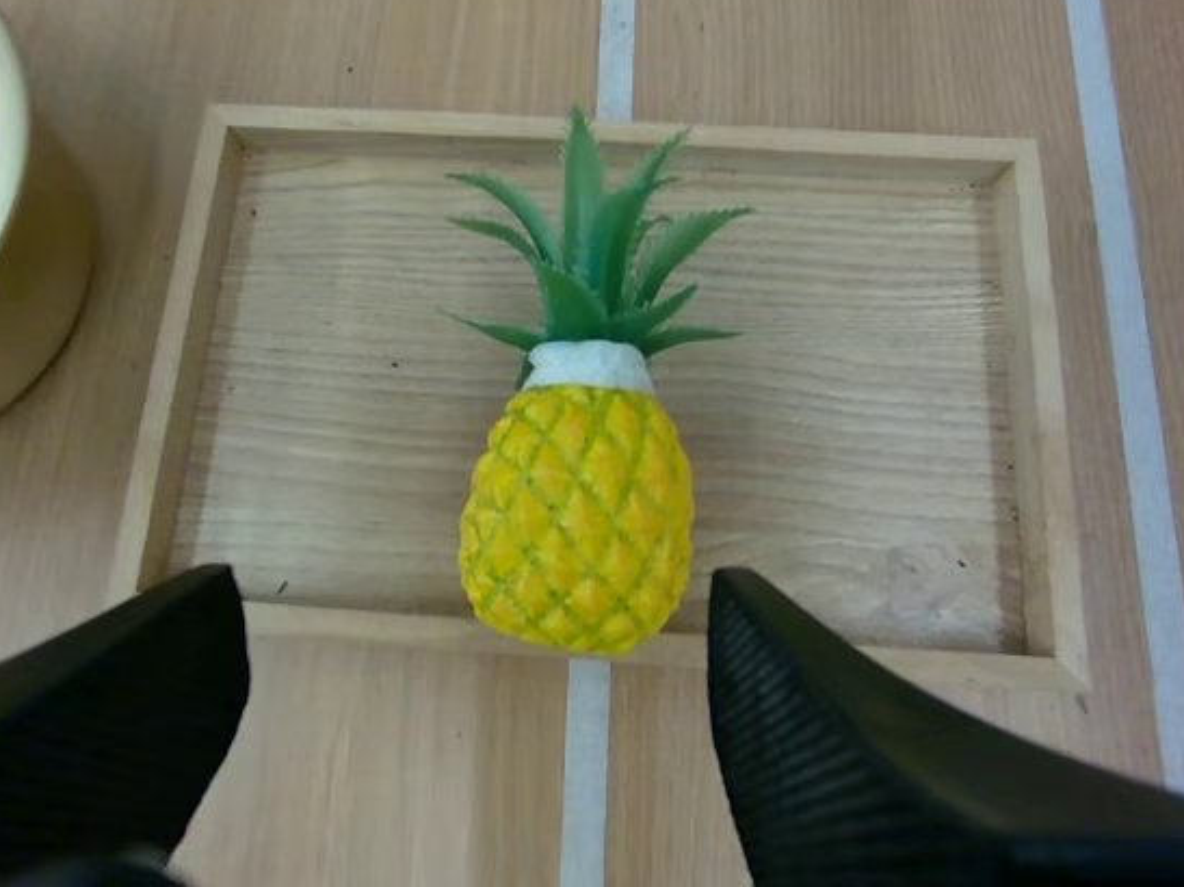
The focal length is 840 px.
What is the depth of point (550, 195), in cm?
27.0
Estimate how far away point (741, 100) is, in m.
0.29
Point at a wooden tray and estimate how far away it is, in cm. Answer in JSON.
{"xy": [875, 442], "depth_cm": 24.6}
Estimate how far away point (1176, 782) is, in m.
0.23
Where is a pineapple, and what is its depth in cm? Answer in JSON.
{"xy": [576, 518], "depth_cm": 18.7}
